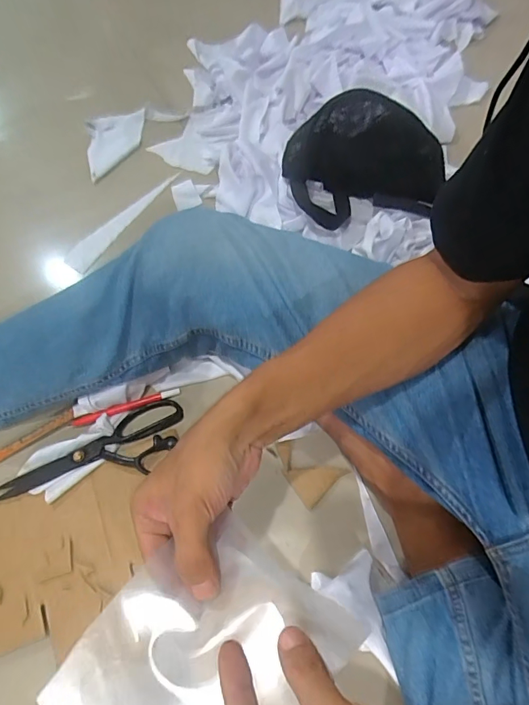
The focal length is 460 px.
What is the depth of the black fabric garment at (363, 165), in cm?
63.3
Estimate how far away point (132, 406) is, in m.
0.55
